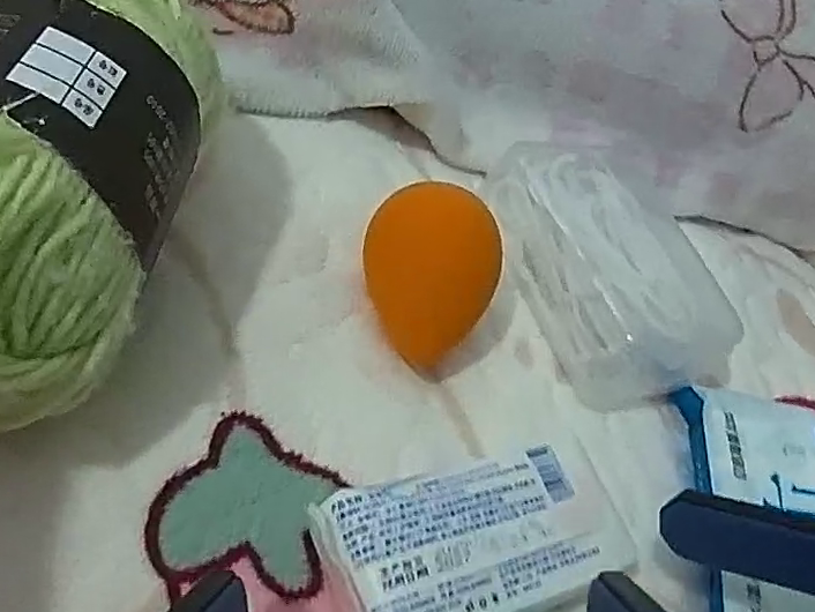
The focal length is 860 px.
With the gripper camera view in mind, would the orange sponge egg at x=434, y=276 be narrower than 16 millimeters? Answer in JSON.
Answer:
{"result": false}
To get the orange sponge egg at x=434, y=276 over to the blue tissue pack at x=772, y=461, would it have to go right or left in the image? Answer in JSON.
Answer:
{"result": "right"}
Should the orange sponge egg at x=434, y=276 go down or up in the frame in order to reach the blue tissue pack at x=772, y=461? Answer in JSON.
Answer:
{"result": "down"}
